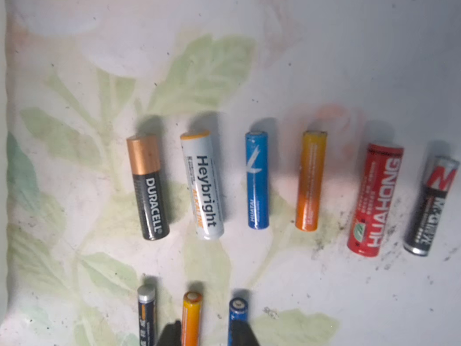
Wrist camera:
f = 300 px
What does the red battery at (x=384, y=158) measure lengthwise? Answer in inches.
Answer:
Around 1.9 in long.
Based on this photo, what's the distance between the red battery at (x=384, y=158) and the small orange battery at (x=313, y=151)? Answer in inches.
Answer:
Best guess: 1.1 in.
From the camera, how far is the small orange battery at (x=313, y=151)? Answer in inches.
Answer:
5.1 in or so.
